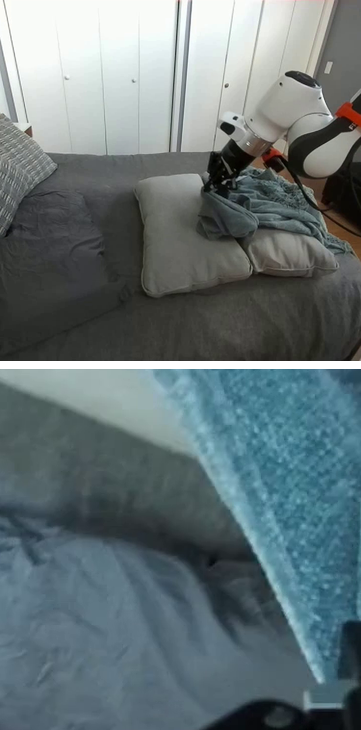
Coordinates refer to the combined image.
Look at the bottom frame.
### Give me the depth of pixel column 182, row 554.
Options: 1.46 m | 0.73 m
0.73 m

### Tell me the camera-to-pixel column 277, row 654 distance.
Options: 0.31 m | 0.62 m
0.62 m

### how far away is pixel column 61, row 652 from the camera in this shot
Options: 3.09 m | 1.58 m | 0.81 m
0.81 m

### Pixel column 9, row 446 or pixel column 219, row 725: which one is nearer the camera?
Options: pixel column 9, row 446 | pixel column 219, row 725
pixel column 219, row 725

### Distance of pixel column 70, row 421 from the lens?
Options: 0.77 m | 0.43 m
0.77 m

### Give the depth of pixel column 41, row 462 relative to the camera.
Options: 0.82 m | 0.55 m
0.82 m

